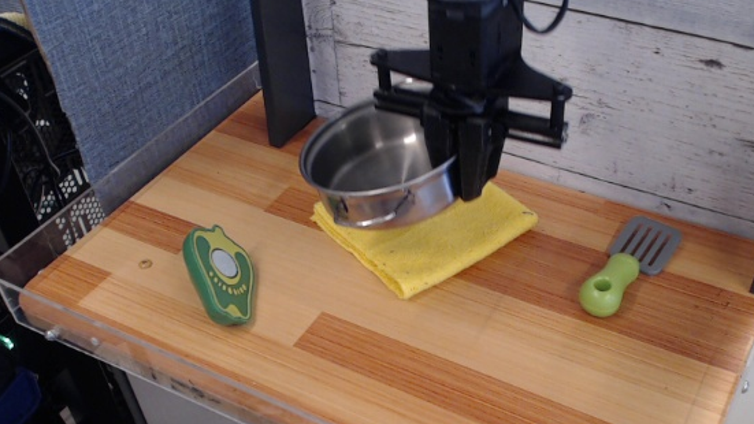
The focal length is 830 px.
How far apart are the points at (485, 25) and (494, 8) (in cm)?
1.0
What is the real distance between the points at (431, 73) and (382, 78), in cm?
3.6
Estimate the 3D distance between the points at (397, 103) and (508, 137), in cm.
6.0
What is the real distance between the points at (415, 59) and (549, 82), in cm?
6.7
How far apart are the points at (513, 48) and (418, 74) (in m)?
0.049
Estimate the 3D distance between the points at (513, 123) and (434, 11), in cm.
6.4
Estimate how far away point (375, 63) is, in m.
0.407
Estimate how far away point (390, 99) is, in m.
0.419
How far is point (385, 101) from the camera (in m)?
0.422
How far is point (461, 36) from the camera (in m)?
0.369
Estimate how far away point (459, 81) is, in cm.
38.5
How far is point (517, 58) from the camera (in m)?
0.401
